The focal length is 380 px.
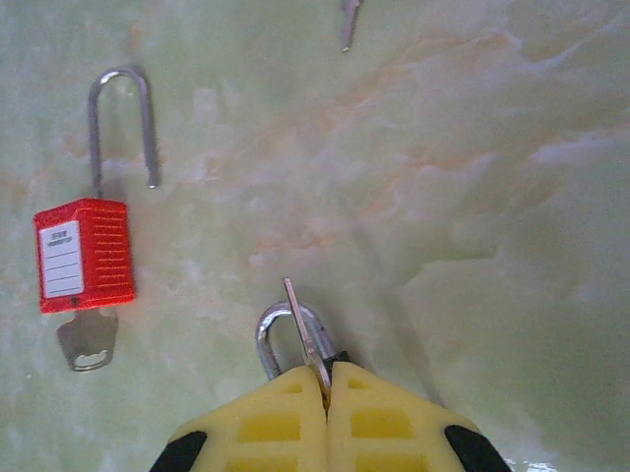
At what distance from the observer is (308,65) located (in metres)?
0.131

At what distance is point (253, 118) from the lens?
142 mm

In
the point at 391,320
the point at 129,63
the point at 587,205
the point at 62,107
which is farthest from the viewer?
the point at 62,107

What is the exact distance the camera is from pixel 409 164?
11.6 cm

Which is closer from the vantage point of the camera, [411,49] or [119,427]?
[411,49]

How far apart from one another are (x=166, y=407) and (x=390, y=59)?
16.1cm

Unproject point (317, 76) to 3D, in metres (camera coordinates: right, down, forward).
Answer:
(0.000, -0.055, 0.130)

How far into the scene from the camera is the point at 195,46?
6.07 inches

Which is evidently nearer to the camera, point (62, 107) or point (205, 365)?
point (205, 365)

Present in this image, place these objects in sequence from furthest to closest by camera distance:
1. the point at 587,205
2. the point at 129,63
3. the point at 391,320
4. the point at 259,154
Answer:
the point at 129,63
the point at 259,154
the point at 391,320
the point at 587,205

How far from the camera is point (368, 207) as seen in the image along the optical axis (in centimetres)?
12.2

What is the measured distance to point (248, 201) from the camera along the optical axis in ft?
0.468

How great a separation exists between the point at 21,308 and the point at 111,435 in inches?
3.71

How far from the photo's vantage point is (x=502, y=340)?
105mm

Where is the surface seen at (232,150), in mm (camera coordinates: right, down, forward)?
(-32, -33, 146)

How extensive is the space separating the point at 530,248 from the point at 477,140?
33 mm

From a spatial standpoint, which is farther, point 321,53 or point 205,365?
point 205,365

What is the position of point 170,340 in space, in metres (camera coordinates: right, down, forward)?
(-0.062, 0.044, 0.161)

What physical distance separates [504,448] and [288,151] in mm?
112

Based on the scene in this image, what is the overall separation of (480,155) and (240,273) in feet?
0.299

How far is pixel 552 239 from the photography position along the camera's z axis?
0.326 feet

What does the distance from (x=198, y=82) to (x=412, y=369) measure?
5.26 inches

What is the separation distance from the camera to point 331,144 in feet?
0.418
